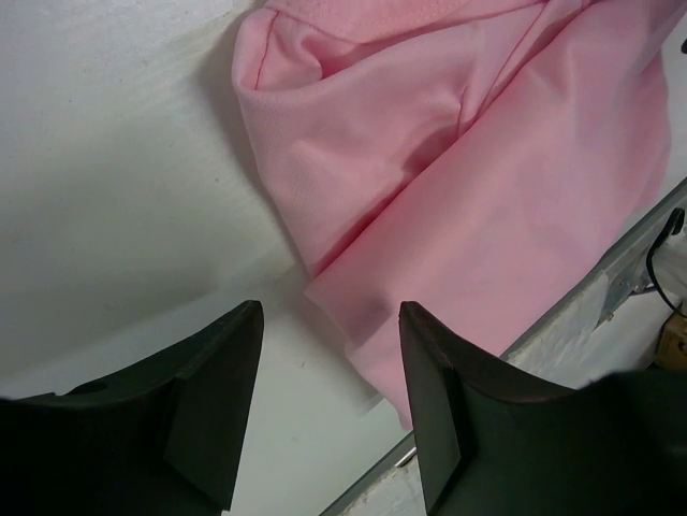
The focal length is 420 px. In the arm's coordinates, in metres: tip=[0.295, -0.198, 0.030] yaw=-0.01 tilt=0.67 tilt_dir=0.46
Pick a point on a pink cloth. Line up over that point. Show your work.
Pink cloth: pixel (458, 151)
Where the gripper would land: (290, 271)
Error right in the image ≈ 0.068 m
Error up in the image ≈ 0.041 m
Image right, in the arm's axes = (cos(yaw), sin(yaw)) = (cos(-0.01), sin(-0.01)) = (1.000, -0.010)
Image up, in the arm's axes = (-sin(yaw), cos(yaw)) = (0.010, 1.000)
Move = error right × image right + error up × image up = 0.068 × (1.000, -0.010) + 0.041 × (0.010, 1.000) = (0.068, 0.040) m
New position = tip + move = (0.295, -0.198) + (0.068, 0.040) = (0.363, -0.158) m
Distance to move = √(0.068² + 0.040²) = 0.079 m
Lined up to begin with (within 0.02 m)? 0.079 ≥ 0.02, so no
